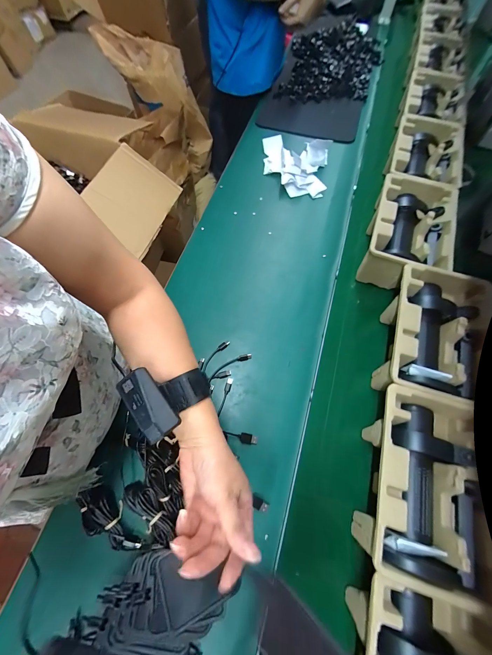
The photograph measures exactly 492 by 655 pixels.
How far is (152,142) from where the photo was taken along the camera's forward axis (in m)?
1.098

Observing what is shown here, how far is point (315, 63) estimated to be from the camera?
858 millimetres

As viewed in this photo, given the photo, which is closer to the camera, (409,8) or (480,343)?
(480,343)

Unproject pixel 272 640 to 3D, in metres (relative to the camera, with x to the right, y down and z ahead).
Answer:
(0.020, 0.239, 0.197)

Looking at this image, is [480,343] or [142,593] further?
[480,343]

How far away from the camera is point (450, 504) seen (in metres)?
0.345

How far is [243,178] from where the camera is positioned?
69.4cm

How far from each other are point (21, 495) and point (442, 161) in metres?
0.941

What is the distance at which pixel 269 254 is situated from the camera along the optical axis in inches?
23.65

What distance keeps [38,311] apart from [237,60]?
3.110 ft

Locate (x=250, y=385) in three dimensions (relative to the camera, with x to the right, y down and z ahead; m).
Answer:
(0.008, 0.108, 0.482)

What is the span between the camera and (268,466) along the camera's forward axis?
0.441 metres

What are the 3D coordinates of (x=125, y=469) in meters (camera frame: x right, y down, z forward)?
(-0.192, 0.226, 0.411)

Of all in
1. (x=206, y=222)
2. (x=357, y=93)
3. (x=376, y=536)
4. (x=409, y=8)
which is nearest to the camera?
(x=376, y=536)

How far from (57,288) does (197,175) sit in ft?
5.095

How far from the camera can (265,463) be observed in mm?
443

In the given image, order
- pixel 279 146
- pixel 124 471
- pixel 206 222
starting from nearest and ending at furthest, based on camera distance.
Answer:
pixel 124 471, pixel 206 222, pixel 279 146

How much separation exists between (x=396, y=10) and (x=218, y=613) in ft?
6.954

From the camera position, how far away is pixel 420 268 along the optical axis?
45.9 centimetres

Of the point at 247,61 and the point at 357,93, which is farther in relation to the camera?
the point at 357,93

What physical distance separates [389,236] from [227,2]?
0.777 metres

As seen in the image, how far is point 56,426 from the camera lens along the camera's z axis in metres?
0.278

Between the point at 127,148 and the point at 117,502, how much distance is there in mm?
834
